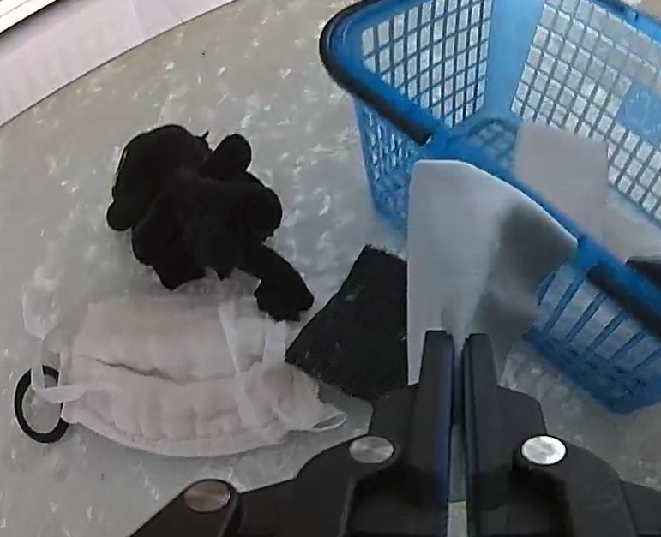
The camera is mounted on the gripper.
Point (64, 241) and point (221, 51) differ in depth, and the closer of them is point (64, 241).
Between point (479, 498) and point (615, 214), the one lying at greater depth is point (615, 214).
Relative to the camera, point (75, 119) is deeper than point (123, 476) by 5.7 inches.
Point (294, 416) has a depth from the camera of 10.8 inches.
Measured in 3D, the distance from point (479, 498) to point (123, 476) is 10.2 inches.
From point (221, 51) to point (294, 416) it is 13.1 inches.
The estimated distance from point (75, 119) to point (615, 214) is 17.0 inches.
